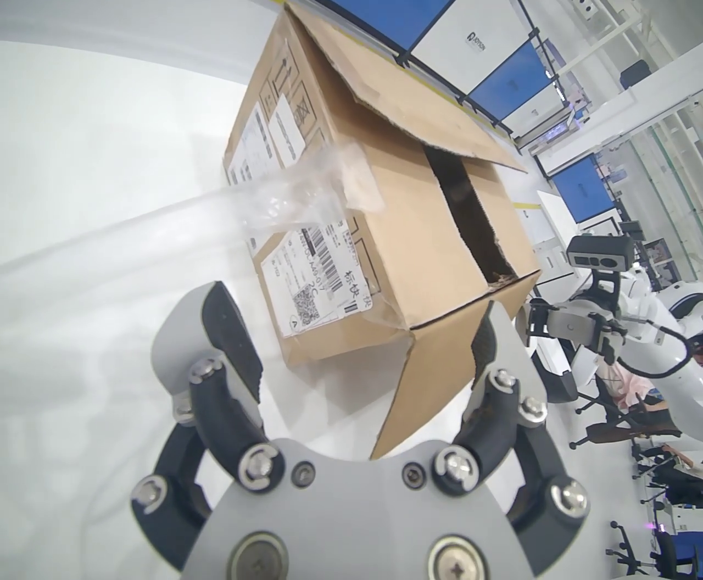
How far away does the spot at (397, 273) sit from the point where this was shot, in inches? about 5.6 in
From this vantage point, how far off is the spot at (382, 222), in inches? about 5.9 in
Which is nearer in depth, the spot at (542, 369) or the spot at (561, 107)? the spot at (542, 369)
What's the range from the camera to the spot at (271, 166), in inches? about 8.2 in
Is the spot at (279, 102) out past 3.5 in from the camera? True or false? true
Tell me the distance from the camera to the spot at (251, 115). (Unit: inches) about 8.5 in
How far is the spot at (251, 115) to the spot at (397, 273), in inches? about 7.6 in
